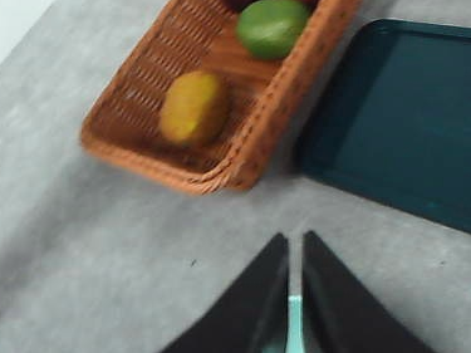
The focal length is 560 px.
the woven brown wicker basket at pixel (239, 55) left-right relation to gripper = Left.
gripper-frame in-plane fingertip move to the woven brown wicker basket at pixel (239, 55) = Left by 5 cm, then down by 8 cm.
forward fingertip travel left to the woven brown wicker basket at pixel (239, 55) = 44 cm.
